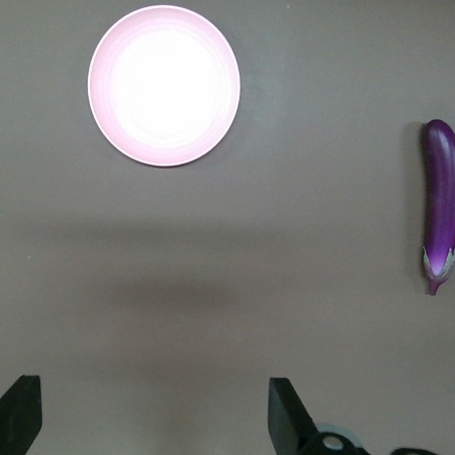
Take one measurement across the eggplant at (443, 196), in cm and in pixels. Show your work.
Real span ≈ 22.3 cm
Endpoints: (443, 282), (444, 122)
Span in the image = √((444 - 443)² + (282 - 122)²) = 160 px
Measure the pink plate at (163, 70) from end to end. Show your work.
Real span ≈ 19.7 cm
Endpoints: (109, 30), (219, 140)
Span in the image = √((219 - 109)² + (140 - 30)²) = 156 px
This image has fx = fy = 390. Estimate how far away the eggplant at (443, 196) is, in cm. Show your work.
Depth = focal length × real span / span in the image = 390 × 22.3 / 160 = 54.4 cm
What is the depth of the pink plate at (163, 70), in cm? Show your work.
Depth = focal length × real span / span in the image = 390 × 19.7 / 156 = 49.2 cm
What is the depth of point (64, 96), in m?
0.52
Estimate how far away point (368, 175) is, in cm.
54.1
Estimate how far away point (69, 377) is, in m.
0.61
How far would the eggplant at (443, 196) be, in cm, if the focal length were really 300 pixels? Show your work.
Depth = focal length × real span / span in the image = 300 × 22.3 / 160 = 41.8 cm
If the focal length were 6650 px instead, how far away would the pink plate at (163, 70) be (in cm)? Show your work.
Depth = focal length × real span / span in the image = 6650 × 19.7 / 156 = 839.8 cm
